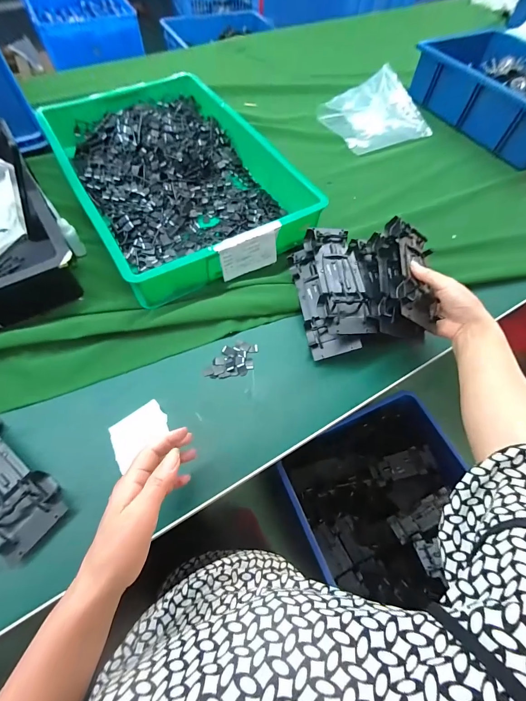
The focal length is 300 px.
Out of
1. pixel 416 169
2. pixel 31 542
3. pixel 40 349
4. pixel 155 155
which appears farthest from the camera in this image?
pixel 416 169

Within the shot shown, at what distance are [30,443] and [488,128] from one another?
1.12m

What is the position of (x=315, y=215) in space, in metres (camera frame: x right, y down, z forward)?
(0.096, -0.248, 0.543)

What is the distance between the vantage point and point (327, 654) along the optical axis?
0.676 ft

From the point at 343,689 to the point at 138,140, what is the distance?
826mm

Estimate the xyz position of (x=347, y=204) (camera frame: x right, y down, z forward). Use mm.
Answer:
(177, -306, 622)

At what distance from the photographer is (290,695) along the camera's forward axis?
0.623ft

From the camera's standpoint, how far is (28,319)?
46.0 centimetres

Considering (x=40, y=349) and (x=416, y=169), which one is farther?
(x=416, y=169)

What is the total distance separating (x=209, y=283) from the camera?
0.50 meters

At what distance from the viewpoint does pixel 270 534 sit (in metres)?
0.98

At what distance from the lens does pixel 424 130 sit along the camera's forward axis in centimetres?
75.5

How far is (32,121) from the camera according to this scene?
2.023ft

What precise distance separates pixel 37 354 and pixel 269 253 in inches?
15.15

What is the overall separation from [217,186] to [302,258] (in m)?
0.24

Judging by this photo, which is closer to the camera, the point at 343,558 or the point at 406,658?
the point at 406,658

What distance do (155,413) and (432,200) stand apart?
663 mm

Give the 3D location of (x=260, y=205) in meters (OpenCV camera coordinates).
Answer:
(-0.004, -0.287, 0.589)

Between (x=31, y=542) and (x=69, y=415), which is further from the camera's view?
(x=69, y=415)

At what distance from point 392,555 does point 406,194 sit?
3.002ft

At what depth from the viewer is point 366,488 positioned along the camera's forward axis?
0.86 m

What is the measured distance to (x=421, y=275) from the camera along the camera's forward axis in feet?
1.38

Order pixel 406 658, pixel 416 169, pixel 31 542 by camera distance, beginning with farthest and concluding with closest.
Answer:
pixel 416 169 > pixel 31 542 > pixel 406 658
